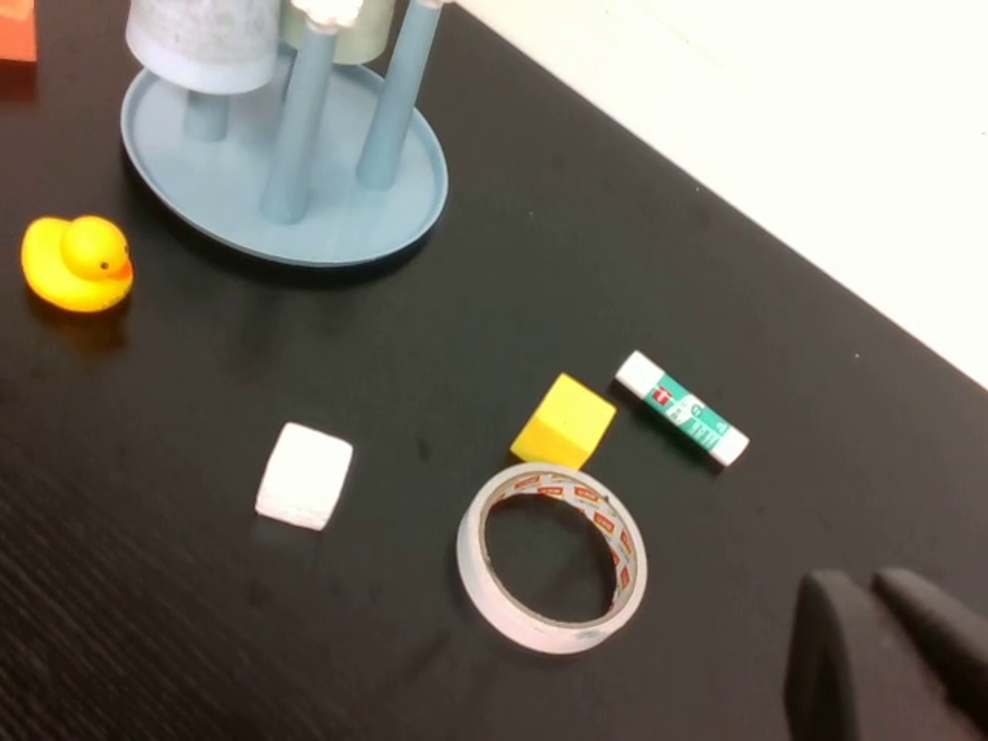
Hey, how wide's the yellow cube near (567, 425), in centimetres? About 3.5 cm
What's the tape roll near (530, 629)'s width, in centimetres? About 9.1 cm
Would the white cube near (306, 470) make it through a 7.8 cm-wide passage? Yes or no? Yes
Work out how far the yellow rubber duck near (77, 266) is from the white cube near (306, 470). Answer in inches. About 5.8 in
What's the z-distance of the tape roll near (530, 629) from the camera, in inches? About 16.8 in
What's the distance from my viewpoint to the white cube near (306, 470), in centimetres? About 42.4 cm
